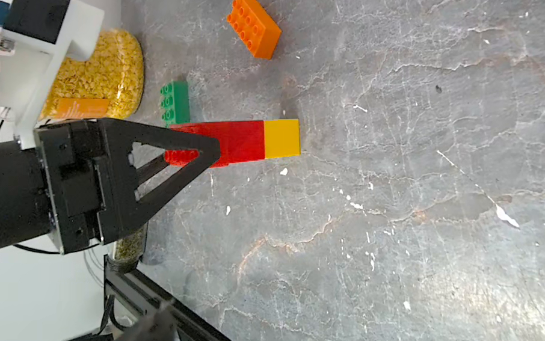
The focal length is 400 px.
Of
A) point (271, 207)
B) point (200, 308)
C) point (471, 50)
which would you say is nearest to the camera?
point (471, 50)

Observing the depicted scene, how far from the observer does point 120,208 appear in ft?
0.908

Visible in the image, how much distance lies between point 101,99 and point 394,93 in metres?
0.507

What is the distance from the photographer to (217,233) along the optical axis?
0.524 m

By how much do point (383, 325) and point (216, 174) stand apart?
0.882 feet

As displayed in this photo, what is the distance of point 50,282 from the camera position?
83.3cm

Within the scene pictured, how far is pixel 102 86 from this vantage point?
2.156ft

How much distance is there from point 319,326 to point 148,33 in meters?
0.484

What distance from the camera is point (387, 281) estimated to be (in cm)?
31.0

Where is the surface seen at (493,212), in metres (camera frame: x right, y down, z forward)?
(0.136, 0.026, 0.231)

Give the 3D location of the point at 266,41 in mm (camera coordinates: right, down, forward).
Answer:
(-4, -117, 392)

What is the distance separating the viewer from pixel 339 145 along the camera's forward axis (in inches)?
13.35

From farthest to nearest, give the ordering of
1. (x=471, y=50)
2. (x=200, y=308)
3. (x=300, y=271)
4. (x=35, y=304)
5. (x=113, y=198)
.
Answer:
(x=35, y=304)
(x=200, y=308)
(x=300, y=271)
(x=113, y=198)
(x=471, y=50)

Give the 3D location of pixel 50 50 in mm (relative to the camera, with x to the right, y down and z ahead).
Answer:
(-128, -70, 275)

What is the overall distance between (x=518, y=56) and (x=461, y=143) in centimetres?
6.3

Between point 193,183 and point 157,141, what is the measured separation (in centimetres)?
27.1

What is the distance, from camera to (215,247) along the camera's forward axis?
20.84 inches

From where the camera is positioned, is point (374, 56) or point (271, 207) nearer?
point (374, 56)

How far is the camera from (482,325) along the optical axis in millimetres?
247

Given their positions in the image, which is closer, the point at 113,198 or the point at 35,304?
the point at 113,198

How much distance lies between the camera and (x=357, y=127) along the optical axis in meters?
0.319

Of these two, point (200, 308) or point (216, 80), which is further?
point (200, 308)

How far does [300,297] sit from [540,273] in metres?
0.229
